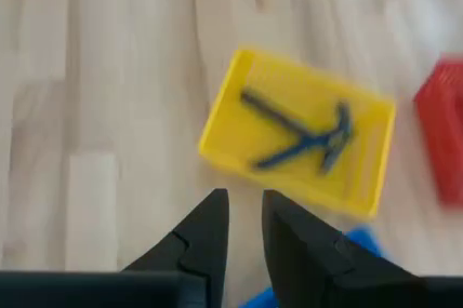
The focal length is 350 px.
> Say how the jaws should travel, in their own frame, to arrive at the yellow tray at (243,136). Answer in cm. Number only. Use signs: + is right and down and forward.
1.4, 5.7, 22.0
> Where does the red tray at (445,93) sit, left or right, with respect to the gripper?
right
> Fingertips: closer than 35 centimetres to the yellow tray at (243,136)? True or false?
True
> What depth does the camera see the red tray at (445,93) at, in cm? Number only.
33.3
